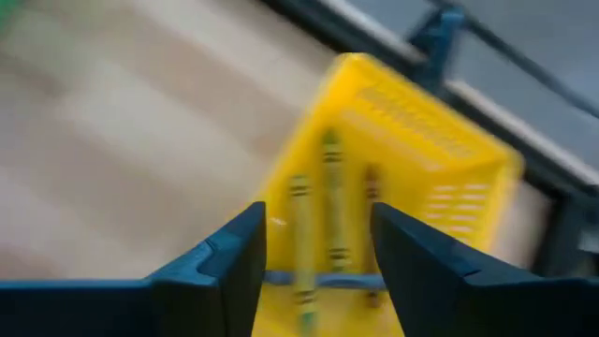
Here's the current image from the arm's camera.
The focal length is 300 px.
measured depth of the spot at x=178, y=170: 19.2cm.
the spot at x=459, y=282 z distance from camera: 6.1cm.
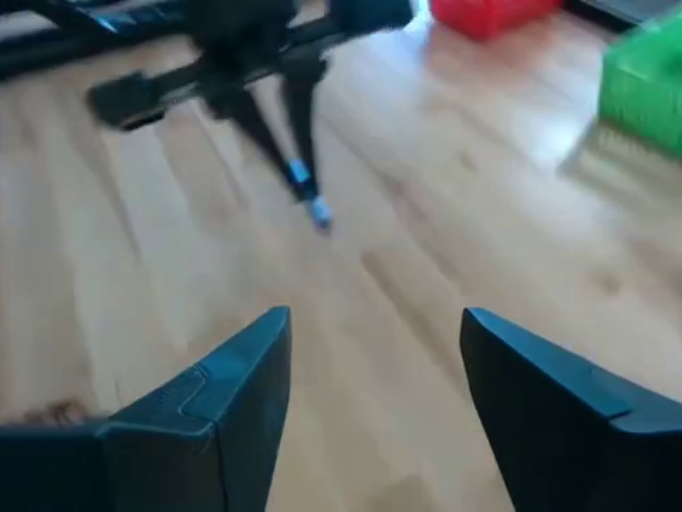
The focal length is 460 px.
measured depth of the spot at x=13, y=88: 50.1cm.
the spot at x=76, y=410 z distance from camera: 25.7cm.
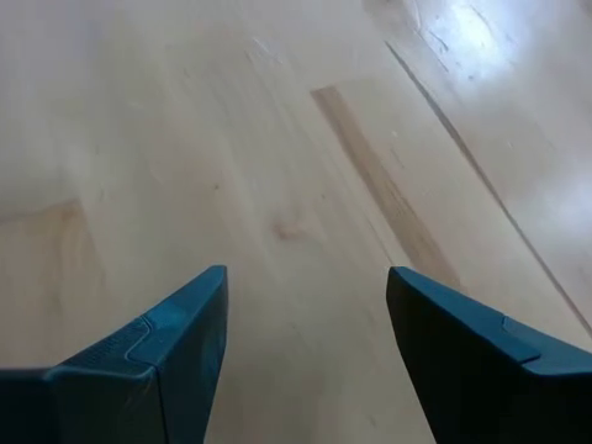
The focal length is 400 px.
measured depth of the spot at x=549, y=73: 18.2cm.
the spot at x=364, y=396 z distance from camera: 11.3cm.
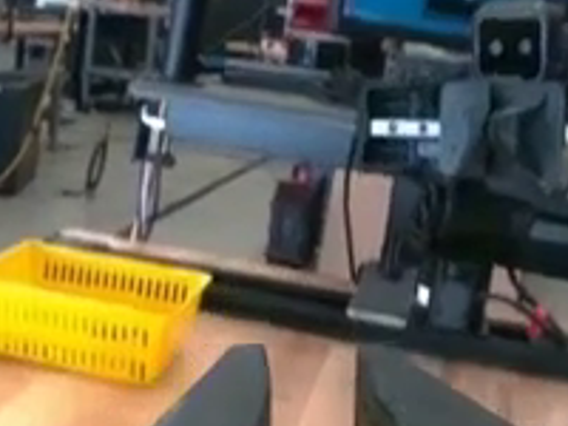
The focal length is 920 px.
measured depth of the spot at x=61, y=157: 507.9cm.
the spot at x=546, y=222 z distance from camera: 103.4cm.
